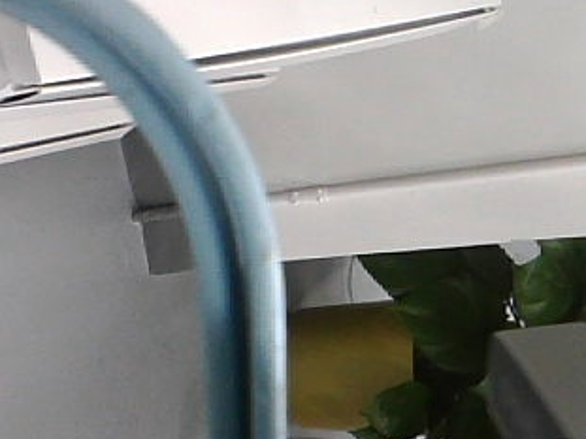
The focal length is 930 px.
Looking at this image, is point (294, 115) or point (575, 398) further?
point (294, 115)

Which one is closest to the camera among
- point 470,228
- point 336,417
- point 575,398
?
point 575,398

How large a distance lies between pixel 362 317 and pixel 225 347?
1.794 meters

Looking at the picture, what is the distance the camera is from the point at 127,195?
5.306ft

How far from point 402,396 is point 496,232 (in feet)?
1.644

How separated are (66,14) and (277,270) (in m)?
0.032

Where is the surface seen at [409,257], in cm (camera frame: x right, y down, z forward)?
(22.2, 7.3, 179.0)

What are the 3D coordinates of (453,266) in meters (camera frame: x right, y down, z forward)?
(0.303, 0.090, 1.779)

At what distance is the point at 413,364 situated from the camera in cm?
175.3

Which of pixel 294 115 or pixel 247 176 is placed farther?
pixel 294 115

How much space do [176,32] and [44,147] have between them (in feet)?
2.190

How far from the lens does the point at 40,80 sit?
427mm

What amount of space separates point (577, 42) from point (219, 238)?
123.6cm

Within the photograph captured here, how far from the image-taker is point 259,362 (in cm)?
9.6

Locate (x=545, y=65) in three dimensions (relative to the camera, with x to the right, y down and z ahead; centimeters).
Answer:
(33.3, -20.4, 127.1)

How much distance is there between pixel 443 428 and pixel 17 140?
3.349ft

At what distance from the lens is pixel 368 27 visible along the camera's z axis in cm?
78.3

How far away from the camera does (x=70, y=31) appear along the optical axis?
8.8 cm

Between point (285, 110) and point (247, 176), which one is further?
point (285, 110)

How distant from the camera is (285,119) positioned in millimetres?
1516

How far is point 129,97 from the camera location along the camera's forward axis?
3.54 inches

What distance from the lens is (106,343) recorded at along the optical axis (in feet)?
4.961

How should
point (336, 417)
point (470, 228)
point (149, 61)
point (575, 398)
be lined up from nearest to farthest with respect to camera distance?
point (149, 61)
point (575, 398)
point (470, 228)
point (336, 417)
